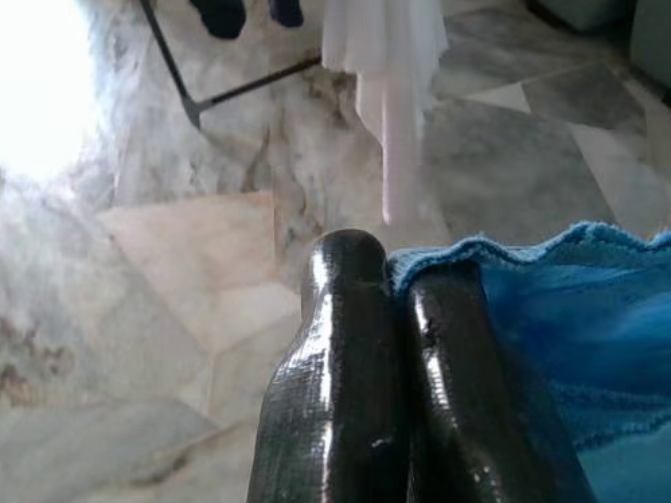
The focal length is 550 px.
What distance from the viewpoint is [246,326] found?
886 mm

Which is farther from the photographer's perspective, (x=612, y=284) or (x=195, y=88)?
(x=195, y=88)

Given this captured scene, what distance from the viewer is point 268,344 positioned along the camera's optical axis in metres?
0.866

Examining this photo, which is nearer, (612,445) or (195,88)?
(612,445)

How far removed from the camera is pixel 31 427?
81.9cm

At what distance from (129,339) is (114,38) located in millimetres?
867

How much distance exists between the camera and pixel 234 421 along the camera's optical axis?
0.805 m

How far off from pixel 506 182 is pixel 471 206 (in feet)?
0.308

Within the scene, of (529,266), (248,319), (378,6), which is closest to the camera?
(529,266)

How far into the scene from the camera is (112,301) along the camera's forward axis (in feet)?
3.040

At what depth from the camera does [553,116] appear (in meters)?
1.117

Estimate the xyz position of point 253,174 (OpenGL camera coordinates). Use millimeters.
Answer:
(-161, 153, -1071)

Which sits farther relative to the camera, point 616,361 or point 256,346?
point 256,346

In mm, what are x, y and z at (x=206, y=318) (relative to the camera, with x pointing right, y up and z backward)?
(-210, -108, -898)

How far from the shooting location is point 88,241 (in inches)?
39.43

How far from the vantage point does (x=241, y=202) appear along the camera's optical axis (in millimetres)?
1032

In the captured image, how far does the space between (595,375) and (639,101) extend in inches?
48.96

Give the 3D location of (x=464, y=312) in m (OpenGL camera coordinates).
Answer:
(0.017, -0.008, -0.070)

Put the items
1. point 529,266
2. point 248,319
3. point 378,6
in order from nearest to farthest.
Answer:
point 529,266, point 378,6, point 248,319

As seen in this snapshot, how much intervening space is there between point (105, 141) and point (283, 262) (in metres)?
0.511

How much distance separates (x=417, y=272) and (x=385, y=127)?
730mm

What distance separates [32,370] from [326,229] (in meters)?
0.521

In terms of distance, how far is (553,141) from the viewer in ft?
3.521
